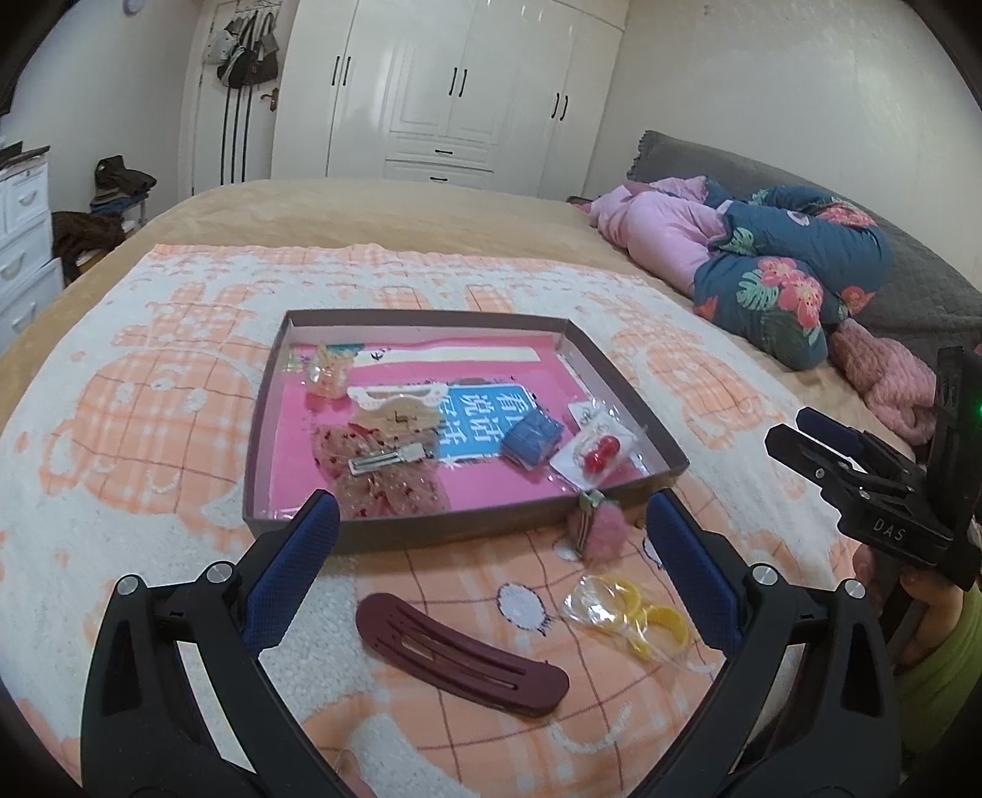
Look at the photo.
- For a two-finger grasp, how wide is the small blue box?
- 3.4 centimetres
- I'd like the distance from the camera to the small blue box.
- 26.4 centimetres
